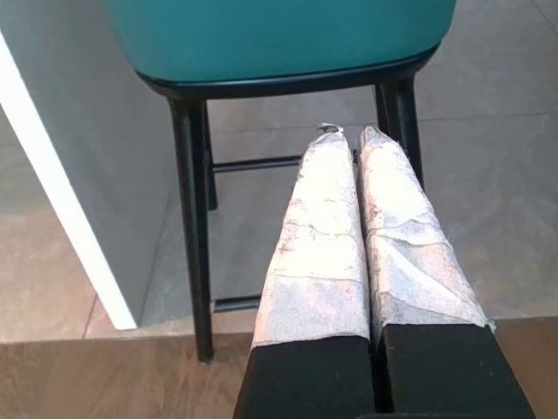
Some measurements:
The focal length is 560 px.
Kindly provide the distance between the surface at [448, 145] and the surface at [220, 151]. Don't use digits.
Answer: Fifty-seven centimetres.
What's the range from the camera to the surface at [240, 69]? Don't use digits.
Answer: Fifty-eight centimetres.
Can you tell how far the surface at [525, 281] is from the camera? Don't use digits.
Answer: One hundred four centimetres.
Tell me how far into the scene the surface at [553, 89] sits, measured from the camera. Don't use digits.
Answer: One hundred forty-six centimetres.
How far back from the lens is the surface at [220, 151]? Don't use digits.
Answer: One hundred forty-one centimetres.
From this vantage point, how far off is the surface at [429, 22]? Don't use digits.
Answer: Fifty-six centimetres.
